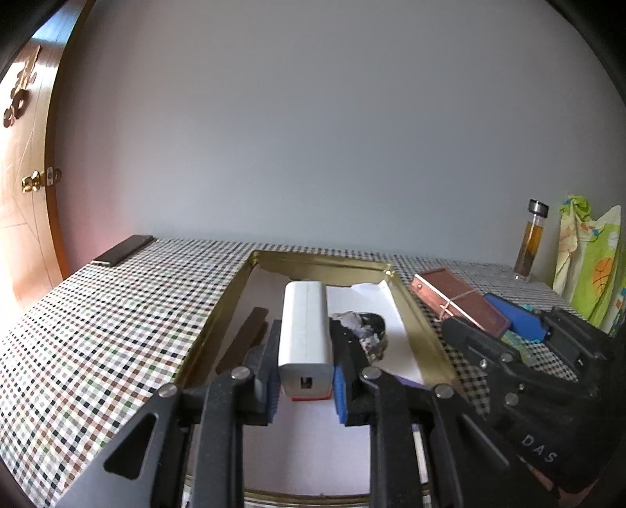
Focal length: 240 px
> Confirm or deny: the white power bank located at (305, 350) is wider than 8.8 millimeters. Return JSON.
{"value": true}
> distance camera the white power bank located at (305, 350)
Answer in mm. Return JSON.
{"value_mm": 88}
